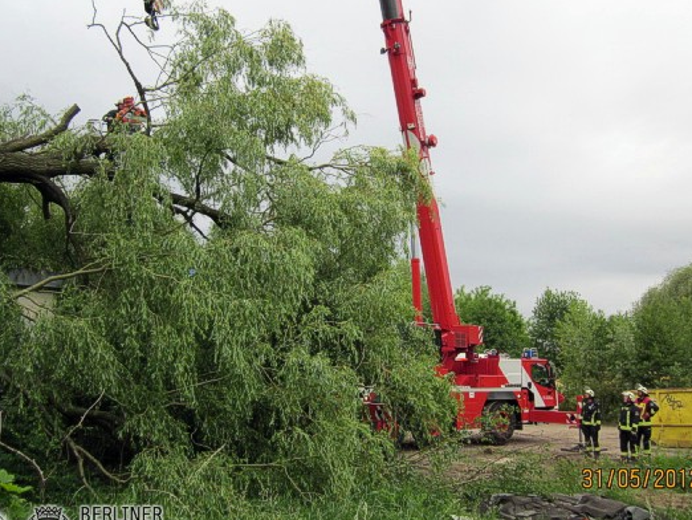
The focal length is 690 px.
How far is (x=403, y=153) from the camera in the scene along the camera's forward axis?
1042cm

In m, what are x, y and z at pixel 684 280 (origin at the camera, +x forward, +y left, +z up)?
(46.29, -22.86, -1.39)

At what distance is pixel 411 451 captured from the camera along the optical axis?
9.16 metres

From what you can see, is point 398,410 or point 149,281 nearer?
point 149,281

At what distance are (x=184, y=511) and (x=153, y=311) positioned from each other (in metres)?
1.95

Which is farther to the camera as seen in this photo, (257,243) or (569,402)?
(569,402)

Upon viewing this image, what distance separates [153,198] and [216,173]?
42.3 inches

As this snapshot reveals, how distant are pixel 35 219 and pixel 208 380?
450 cm

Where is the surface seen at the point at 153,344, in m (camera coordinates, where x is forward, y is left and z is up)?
(6.67, 1.86, -0.81)

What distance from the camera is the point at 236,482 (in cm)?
712

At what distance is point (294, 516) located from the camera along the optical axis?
6.38m

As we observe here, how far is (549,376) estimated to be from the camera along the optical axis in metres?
16.6

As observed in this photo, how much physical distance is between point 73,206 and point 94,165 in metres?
0.88

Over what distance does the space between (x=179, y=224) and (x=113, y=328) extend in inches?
61.8

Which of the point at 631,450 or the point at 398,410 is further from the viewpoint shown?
the point at 631,450

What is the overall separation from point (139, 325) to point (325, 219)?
2.70 metres

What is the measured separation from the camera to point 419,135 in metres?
12.6

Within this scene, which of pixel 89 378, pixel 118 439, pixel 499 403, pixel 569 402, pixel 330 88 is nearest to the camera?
pixel 89 378

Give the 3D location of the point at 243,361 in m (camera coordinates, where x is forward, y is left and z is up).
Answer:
(6.89, 1.02, -1.01)

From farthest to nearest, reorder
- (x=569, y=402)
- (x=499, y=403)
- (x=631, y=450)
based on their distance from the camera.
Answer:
(x=569, y=402) > (x=499, y=403) > (x=631, y=450)

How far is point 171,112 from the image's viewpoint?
832 centimetres

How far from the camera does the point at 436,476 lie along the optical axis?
8722 millimetres

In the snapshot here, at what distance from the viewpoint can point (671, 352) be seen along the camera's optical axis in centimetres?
2415
